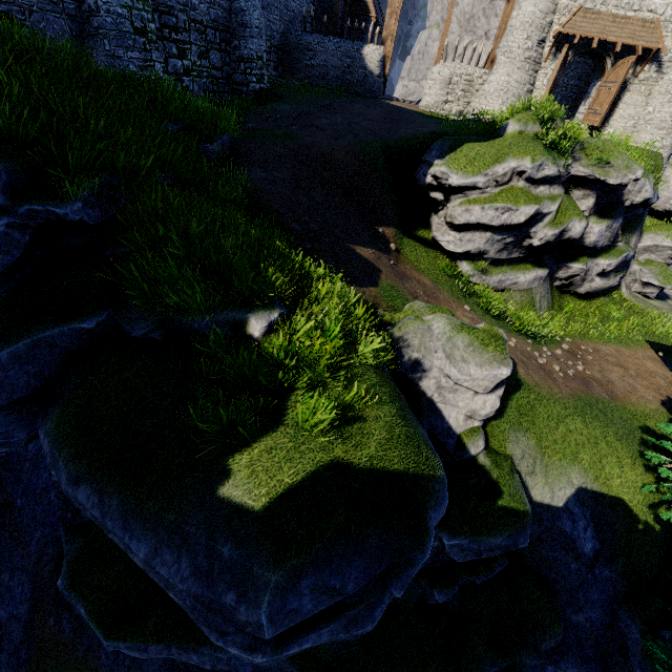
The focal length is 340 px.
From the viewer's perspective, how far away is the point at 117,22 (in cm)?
1138

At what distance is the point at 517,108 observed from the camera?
14.5 metres

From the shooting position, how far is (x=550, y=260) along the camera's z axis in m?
17.7

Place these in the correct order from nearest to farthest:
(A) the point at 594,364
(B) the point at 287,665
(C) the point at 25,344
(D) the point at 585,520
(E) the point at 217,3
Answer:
1. (C) the point at 25,344
2. (B) the point at 287,665
3. (D) the point at 585,520
4. (A) the point at 594,364
5. (E) the point at 217,3

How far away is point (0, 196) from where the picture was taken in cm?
531

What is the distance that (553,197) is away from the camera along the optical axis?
14.3 m

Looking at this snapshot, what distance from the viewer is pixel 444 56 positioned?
2431cm

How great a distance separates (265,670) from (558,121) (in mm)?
21999

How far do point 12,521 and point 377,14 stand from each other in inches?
1835

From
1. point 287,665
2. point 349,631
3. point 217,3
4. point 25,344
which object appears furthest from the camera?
point 217,3

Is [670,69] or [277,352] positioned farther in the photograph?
[670,69]

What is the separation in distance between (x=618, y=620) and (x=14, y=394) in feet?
51.1

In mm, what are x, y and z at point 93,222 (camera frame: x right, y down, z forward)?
(-4502, -2119, 6250)

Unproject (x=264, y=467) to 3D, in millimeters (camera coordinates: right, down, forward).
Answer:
(-963, 1765, 4500)

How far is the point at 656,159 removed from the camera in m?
20.0

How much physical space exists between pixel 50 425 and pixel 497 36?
3501 centimetres

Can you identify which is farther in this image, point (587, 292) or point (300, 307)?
point (587, 292)

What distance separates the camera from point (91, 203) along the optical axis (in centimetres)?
616

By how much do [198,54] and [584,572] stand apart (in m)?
26.5

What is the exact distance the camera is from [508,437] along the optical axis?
1002cm

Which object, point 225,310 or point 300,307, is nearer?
point 225,310

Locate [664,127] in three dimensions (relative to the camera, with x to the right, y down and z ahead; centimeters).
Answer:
(2010, -1276, 2058)

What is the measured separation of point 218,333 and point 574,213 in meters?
16.5
